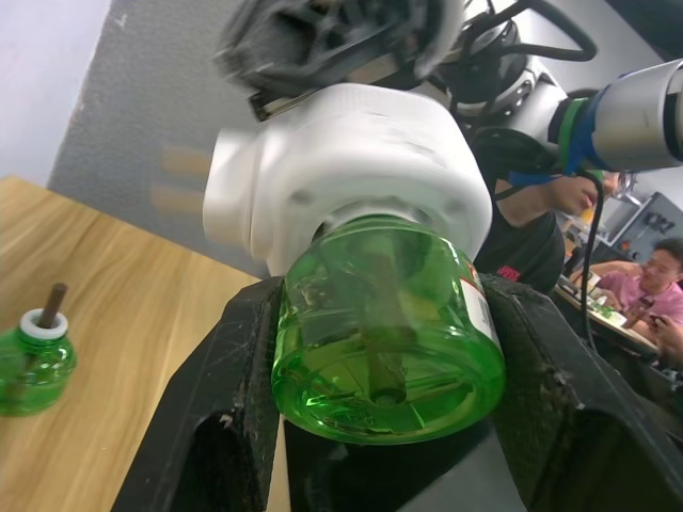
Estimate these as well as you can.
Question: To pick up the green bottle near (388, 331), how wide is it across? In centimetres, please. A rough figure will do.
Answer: 4 cm

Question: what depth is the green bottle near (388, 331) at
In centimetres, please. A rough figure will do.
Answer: 7 cm

